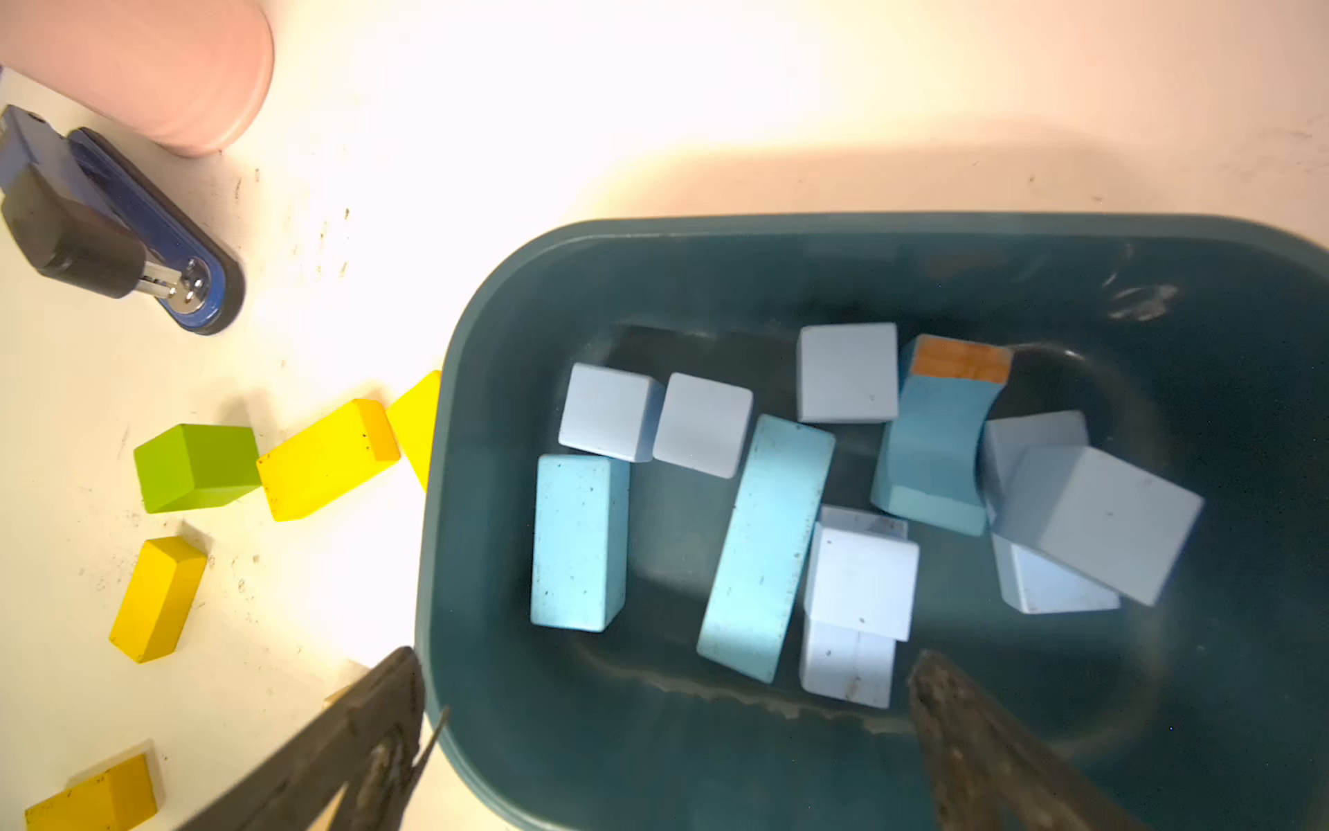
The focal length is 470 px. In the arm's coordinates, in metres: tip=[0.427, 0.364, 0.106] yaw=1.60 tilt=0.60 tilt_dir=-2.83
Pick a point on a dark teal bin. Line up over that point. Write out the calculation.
Dark teal bin: pixel (462, 431)
Spot straight below the gripper: (709, 582)
Gap right in the picture: about -0.074 m
Gap up in the picture: about 0.050 m
Picture right, in the arm's axes = (cos(yaw), sin(yaw)) = (cos(1.60), sin(1.60)) = (-0.029, 1.000)
Picture up, in the arm's axes = (-sin(yaw), cos(yaw)) = (-1.000, -0.029)
Move = gap right * picture right + gap up * picture up = -0.074 * (-0.029, 1.000) + 0.050 * (-1.000, -0.029) = (-0.048, -0.075) m
Target = tip + move = (0.427, 0.364) + (-0.048, -0.075) = (0.379, 0.289) m
Length of the move = sqrt((-0.048)^2 + (-0.075)^2) = 0.089 m
Lined up already (within 0.02 m)? 0.089 >= 0.02, so no
